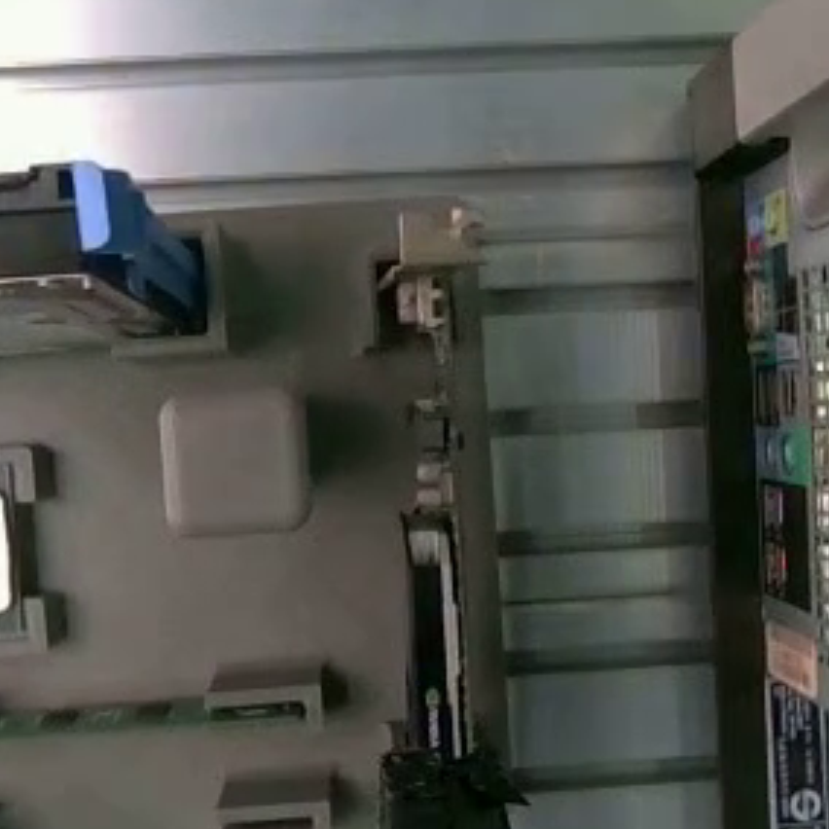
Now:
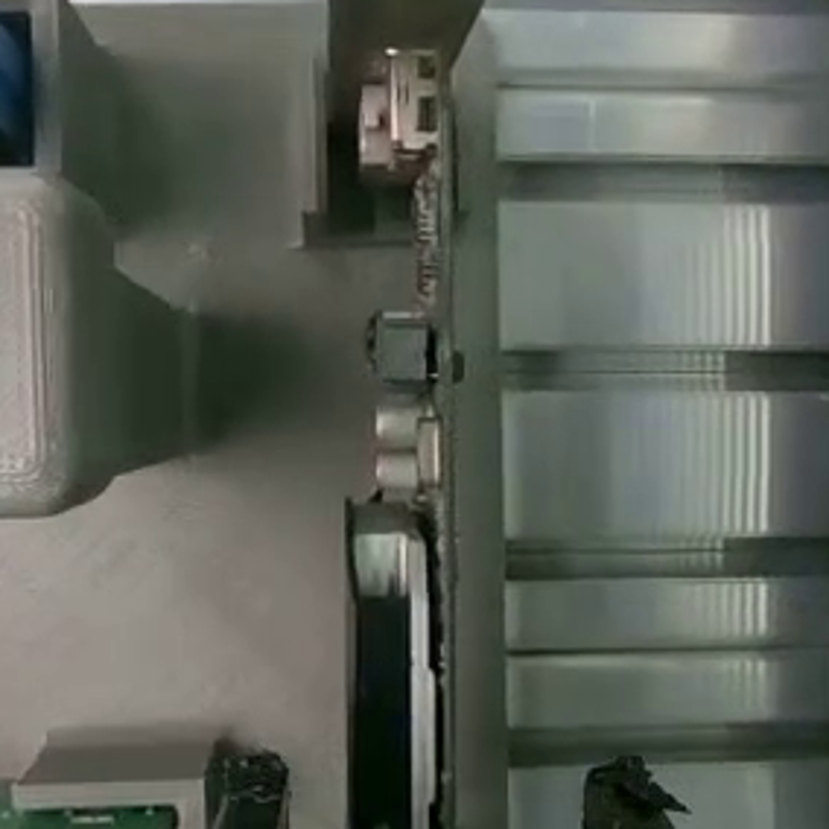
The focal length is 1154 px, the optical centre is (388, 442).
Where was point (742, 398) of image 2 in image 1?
[646, 433]
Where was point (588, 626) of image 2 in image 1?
[554, 584]
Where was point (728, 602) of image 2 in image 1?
[643, 564]
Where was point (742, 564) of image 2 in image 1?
[652, 540]
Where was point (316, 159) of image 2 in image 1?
[371, 314]
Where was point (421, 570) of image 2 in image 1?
[447, 552]
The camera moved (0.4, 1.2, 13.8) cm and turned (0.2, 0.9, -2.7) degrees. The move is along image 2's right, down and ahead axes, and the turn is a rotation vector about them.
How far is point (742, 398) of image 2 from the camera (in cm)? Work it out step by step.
In image 1: (646, 433)
Lens distortion: small
With the camera's turn undone = (646, 433) rotated by (-0.2, -0.9, 2.7) degrees = (627, 449)
Disparity in x = 627 - 742 = -115 px
Pixels from centre = 627 - 388 = 239 px
Depth = (focal length * move right - pixels from centre * move ahead) / disparity = (1154 * 0.4 - 239 * 13.8) / (-115) = (461.6 - 3298.2) / (-115) = -2836.6 / (-115) = 24.7 cm
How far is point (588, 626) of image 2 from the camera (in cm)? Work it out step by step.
In image 1: (554, 584)
Lens distortion: small
With the camera's turn undone = (554, 584) rotated by (-0.2, -0.9, 2.7) degrees = (529, 595)
Disparity in x = 529 - 588 = -59 px
Pixels from centre = 529 - 388 = 141 px
Depth = (focal length * move right - pixels from centre * move ahead) / disparity = (1154 * 0.4 - 141 * 13.8) / (-59) = (461.6 - 1945.8) / (-59) = -1484.2 / (-59) = 25.2 cm
